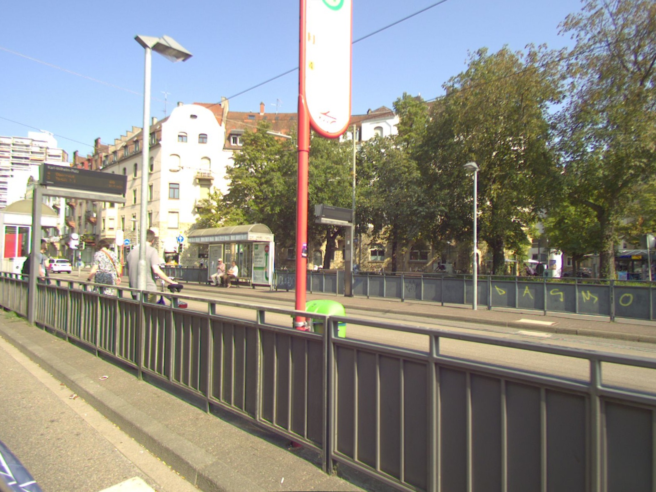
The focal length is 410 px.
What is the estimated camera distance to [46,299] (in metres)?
7.25

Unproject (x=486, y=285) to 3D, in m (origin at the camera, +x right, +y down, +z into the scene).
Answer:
(4.49, 1.08, 11.67)

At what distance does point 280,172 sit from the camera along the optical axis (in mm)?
33920

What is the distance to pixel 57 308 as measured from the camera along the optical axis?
677 centimetres

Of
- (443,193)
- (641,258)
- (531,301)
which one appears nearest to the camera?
(531,301)

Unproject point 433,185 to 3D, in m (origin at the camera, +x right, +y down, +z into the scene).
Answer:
(6.53, -3.62, 25.41)

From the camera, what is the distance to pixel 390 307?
1191 centimetres

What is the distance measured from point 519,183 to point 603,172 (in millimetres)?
5511

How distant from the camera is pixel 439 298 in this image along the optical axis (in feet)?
41.5

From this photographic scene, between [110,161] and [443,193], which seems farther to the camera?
[110,161]

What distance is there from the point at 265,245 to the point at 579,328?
12793 millimetres

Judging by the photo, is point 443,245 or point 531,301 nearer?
point 531,301

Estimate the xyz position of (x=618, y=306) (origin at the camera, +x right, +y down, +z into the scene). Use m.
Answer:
(6.68, 1.34, 9.58)

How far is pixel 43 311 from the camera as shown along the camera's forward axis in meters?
7.39

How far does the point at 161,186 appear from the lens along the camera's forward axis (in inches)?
1927

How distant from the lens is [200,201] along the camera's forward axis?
5036 cm

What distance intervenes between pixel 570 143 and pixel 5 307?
2052 centimetres

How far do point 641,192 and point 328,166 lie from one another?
17.0 m

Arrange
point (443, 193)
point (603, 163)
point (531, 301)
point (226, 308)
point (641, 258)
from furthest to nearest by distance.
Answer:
point (641, 258) > point (443, 193) > point (603, 163) > point (226, 308) > point (531, 301)

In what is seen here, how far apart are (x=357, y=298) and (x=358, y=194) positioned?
1400cm

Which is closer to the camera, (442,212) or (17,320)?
(17,320)

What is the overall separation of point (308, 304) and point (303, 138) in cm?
1113

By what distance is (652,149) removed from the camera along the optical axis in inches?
577
